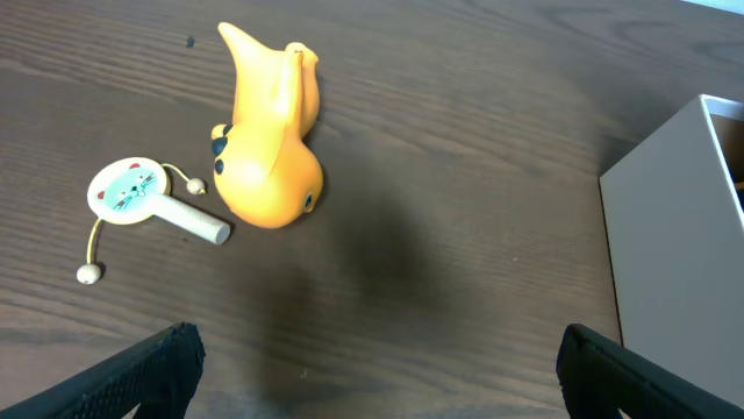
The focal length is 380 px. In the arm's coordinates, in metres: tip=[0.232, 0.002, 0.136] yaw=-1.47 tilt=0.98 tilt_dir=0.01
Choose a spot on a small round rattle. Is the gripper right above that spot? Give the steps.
Small round rattle: at (130, 186)
Going straight down, the gripper lands at: (334, 390)
Error right in the image ≈ -0.149 m
Error up in the image ≈ 0.122 m
Image right, in the arm's axes = (cos(yaw), sin(yaw)) = (cos(-1.47), sin(-1.47)) = (0.101, -0.995)
Image up, in the arm's axes = (-sin(yaw), cos(yaw)) = (0.995, 0.101)
Move = error right × image right + error up × image up = -0.149 × (0.101, -0.995) + 0.122 × (0.995, 0.101) = (0.106, 0.161) m
New position = tip + move = (0.232, 0.002) + (0.106, 0.161) = (0.338, 0.163) m
Distance to move = √(0.106² + 0.161²) = 0.193 m
Lined up (within 0.02 m)? 0.193 ≥ 0.02, so no
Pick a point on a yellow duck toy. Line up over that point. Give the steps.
Yellow duck toy: at (267, 167)
Going straight down, the gripper lands at: (334, 390)
Error right in the image ≈ -0.049 m
Error up in the image ≈ 0.111 m
Image right, in the arm's axes = (cos(yaw), sin(yaw)) = (cos(-1.47), sin(-1.47)) = (0.101, -0.995)
Image up, in the arm's axes = (-sin(yaw), cos(yaw)) = (0.995, 0.101)
Move = error right × image right + error up × image up = -0.049 × (0.101, -0.995) + 0.111 × (0.995, 0.101) = (0.105, 0.060) m
New position = tip + move = (0.232, 0.002) + (0.105, 0.060) = (0.337, 0.062) m
Distance to move = √(0.105² + 0.060²) = 0.121 m
Lined up before the move (within 0.02 m)? 0.121 ≥ 0.02, so no
